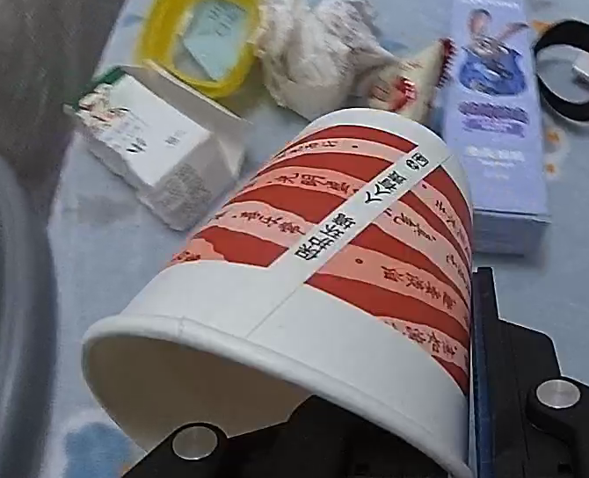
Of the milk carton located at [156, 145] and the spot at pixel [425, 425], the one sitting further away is the milk carton located at [156, 145].
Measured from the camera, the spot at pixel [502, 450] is 6.9 cm away.
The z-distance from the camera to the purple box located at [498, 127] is 21.4 cm.
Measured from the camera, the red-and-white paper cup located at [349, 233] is 8.9 cm away.
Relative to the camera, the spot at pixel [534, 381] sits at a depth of 8.0 cm.
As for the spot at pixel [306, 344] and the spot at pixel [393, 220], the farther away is the spot at pixel [393, 220].
